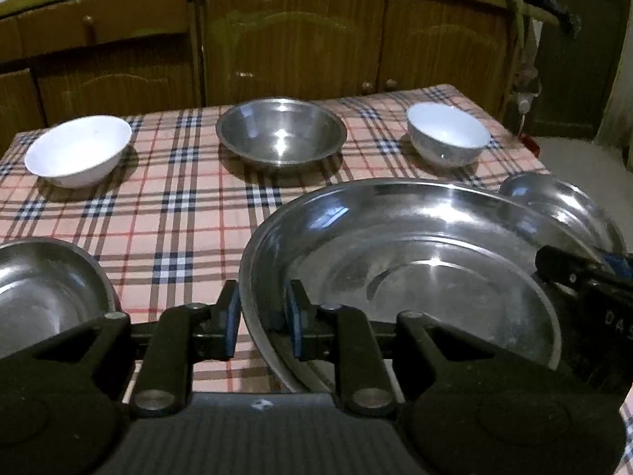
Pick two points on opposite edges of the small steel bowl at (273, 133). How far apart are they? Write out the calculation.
True size: about 16.8 cm
Edge pixels: (216, 124), (345, 142)
Size in pixels = sqrt((345 - 216)^2 + (142 - 124)^2) = 130 px
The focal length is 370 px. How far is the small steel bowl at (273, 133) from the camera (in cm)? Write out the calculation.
Distance = focal length * true size / size in pixels = 370 * 16.8 / 130 = 47.8 cm
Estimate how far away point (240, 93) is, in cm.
76.1
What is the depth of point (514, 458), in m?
0.036
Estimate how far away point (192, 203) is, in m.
0.427
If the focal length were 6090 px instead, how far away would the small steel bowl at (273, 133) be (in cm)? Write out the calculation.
Distance = focal length * true size / size in pixels = 6090 * 16.8 / 130 = 787.0 cm
